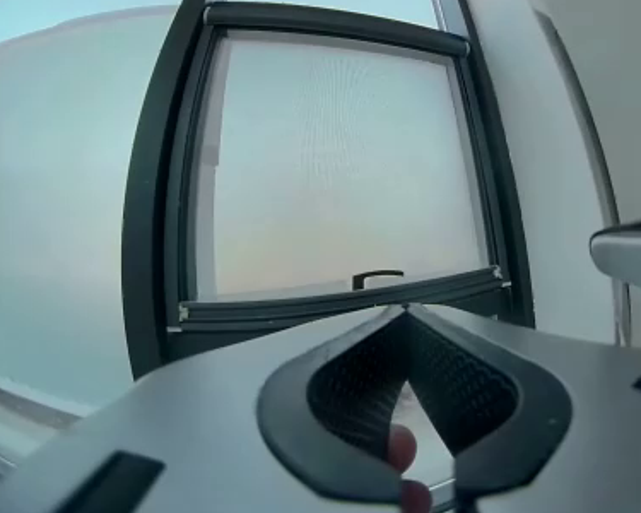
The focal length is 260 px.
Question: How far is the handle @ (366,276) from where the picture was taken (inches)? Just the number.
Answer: 24.9

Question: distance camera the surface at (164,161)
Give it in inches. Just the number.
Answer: 21.4

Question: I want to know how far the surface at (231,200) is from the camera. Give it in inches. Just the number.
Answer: 25.5

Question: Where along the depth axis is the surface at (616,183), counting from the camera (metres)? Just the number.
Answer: 0.266

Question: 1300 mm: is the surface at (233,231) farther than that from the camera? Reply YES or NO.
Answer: NO.

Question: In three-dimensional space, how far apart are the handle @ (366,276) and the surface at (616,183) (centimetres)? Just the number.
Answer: 58.8

